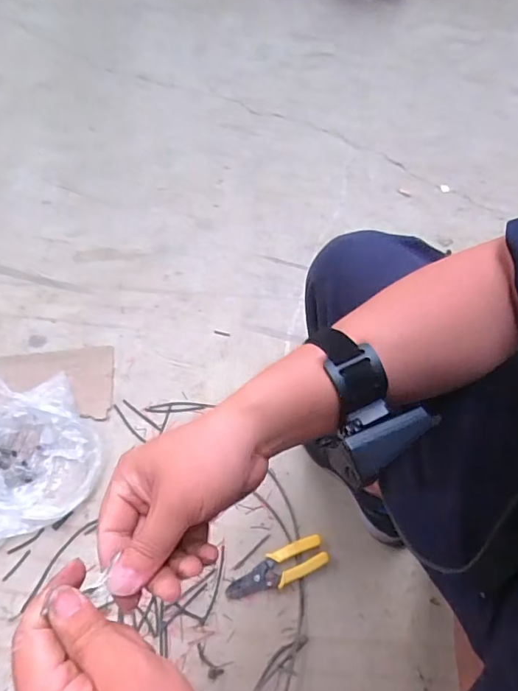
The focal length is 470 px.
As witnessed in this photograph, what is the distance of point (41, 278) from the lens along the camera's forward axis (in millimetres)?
1063

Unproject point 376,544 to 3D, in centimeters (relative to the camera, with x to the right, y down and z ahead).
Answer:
(19.4, 32.6, 74.8)

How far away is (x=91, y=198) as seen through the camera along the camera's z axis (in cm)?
122.1

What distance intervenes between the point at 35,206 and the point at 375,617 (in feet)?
3.92

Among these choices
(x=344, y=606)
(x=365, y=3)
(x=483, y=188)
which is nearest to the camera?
(x=344, y=606)

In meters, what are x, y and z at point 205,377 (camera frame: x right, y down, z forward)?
(-0.103, 0.064, 0.920)

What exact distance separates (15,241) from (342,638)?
1.06 m

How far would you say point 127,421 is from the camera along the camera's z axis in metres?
0.86

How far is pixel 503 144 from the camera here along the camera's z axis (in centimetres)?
143.3

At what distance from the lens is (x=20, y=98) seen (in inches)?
59.33

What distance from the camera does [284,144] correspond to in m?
1.39

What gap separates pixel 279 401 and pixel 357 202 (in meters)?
1.07

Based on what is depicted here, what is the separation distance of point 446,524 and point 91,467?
570mm

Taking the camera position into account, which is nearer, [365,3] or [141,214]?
[141,214]

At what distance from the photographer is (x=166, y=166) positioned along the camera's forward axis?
4.371 ft

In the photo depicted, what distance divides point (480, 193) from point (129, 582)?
4.444 ft

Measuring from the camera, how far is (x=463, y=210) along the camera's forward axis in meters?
1.25

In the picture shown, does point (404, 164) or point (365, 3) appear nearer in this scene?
point (404, 164)

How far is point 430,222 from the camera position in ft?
4.03

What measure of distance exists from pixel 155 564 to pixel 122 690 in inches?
2.60

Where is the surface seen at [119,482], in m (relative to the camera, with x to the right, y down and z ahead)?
(-0.085, 0.084, 0.286)

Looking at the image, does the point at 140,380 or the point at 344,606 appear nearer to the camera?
the point at 344,606

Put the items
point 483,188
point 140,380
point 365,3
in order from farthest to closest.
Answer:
point 365,3 > point 483,188 > point 140,380
